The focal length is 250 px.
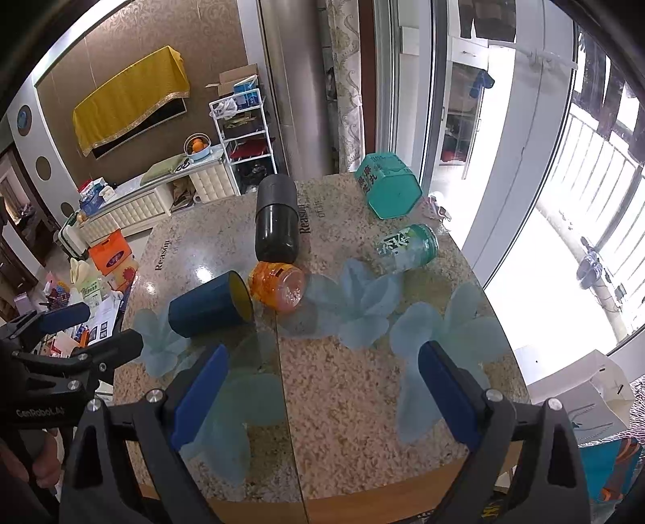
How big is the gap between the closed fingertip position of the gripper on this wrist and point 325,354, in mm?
195

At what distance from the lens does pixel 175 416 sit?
0.206 ft

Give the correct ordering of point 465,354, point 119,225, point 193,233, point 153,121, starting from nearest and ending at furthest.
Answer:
point 465,354
point 193,233
point 153,121
point 119,225

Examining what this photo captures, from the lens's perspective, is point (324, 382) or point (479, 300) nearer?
point (324, 382)

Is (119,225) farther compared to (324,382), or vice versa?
(119,225)

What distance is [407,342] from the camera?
310 mm

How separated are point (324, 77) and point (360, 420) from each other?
1.757 meters

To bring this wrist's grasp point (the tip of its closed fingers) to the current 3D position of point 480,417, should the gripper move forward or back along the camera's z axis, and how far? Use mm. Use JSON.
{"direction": "back", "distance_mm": 68}

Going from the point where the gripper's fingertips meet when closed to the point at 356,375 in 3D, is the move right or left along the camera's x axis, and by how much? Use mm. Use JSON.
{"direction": "right", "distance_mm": 38}

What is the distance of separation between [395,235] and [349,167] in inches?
54.72

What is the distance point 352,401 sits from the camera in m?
0.272

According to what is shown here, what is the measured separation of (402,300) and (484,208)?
1.839 ft

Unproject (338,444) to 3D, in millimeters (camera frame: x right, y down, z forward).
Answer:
(16, 198, 241)

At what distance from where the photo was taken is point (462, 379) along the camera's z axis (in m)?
0.080

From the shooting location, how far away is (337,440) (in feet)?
0.799

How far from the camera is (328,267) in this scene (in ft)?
1.302

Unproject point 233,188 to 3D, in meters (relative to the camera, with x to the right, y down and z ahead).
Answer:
(-0.674, -0.637, 1.647)

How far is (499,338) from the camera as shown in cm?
29.2

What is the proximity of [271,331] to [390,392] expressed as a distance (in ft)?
0.592

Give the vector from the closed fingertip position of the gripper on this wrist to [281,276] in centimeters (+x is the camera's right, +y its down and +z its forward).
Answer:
(-5.6, -3.4, 18.0)

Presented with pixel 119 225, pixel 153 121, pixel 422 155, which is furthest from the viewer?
pixel 119 225

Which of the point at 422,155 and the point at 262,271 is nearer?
the point at 262,271

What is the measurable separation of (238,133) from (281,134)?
303 mm

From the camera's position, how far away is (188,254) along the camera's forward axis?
1.469 ft

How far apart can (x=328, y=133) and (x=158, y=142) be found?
4.639 ft

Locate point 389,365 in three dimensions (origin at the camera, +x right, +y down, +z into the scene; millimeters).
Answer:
(82, 115, 294)

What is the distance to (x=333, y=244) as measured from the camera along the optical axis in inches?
16.70
